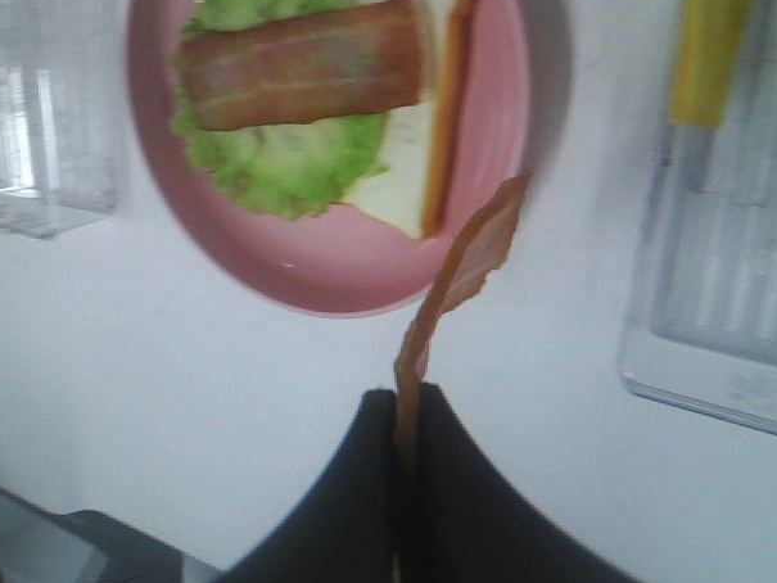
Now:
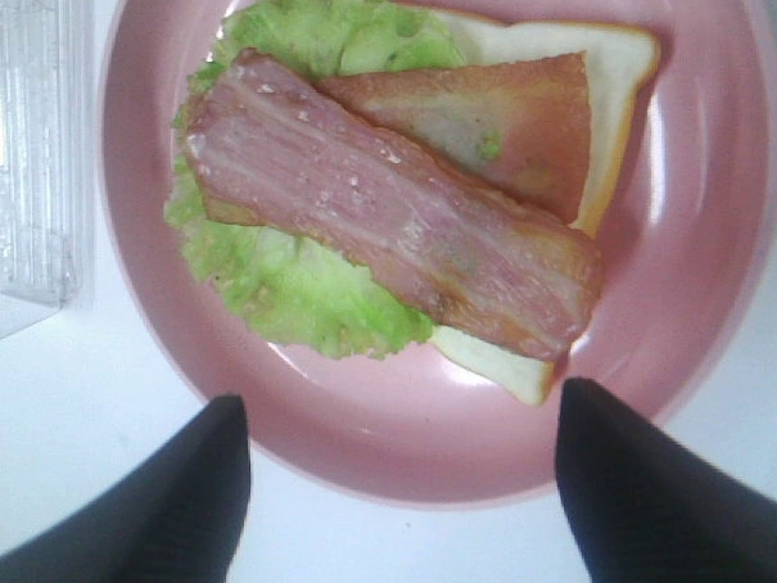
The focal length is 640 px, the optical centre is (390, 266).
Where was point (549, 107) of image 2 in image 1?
[394, 31]
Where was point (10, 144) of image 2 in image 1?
[66, 94]
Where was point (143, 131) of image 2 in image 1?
[154, 73]
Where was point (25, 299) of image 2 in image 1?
[84, 208]
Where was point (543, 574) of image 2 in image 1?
[445, 366]
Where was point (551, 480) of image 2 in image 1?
[424, 282]
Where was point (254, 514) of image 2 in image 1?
[254, 350]
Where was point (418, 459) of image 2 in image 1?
[350, 286]
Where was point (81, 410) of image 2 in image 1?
[130, 288]
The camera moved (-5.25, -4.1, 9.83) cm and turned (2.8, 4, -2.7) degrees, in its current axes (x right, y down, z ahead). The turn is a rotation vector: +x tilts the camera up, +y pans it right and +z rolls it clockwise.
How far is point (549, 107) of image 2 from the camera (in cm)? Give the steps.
Same point in image 1: (394, 31)
Lens distortion: small
With the camera's turn undone = (394, 31) rotated by (-2.8, -4, 2.7) degrees = (360, 65)
Shift in x = 360 − 549 = -189 px
Pixels from centre = 360 − 390 = -30 px
Depth = (focal length × move right − pixels from centre × move ahead) ÷ shift = (640 × (-5.25) − (-30) × 9.83) ÷ (-189) = (-3360 − (-294.9)) ÷ (-189) = -3065.1 ÷ (-189) = 16.2 cm
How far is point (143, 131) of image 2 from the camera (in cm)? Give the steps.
Same point in image 1: (154, 73)
Lens distortion: small
With the camera's turn undone = (154, 73) rotated by (-2.8, -4, 2.7) degrees = (114, 90)
Shift in y = 90 − 131 = -41 px
Pixels from centre = 90 − 266 = -176 px
Depth = (focal length × move down − pixels from centre × move ahead) ÷ shift = (640 × (-4.1) − (-176) × 9.83) ÷ (-41) = (-2624 − (-1730.08)) ÷ (-41) = -893.92 ÷ (-41) = 21.8 cm
